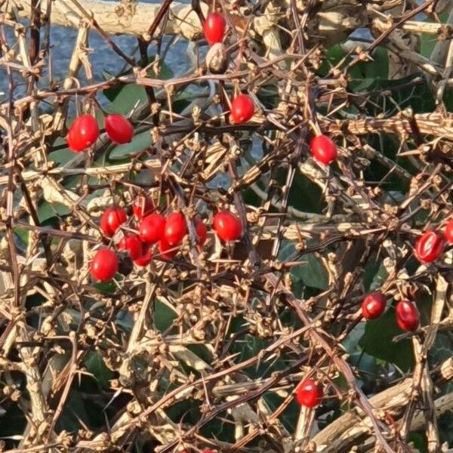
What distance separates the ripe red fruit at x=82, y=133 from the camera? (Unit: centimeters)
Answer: Relative to the camera, the ripe red fruit at x=82, y=133 sits at a depth of 38.3 cm.
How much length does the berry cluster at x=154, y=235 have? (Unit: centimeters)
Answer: At full length, the berry cluster at x=154, y=235 measures close to 3.4 cm.
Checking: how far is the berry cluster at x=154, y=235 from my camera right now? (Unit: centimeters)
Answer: By my estimate, the berry cluster at x=154, y=235 is 37.5 cm from the camera.
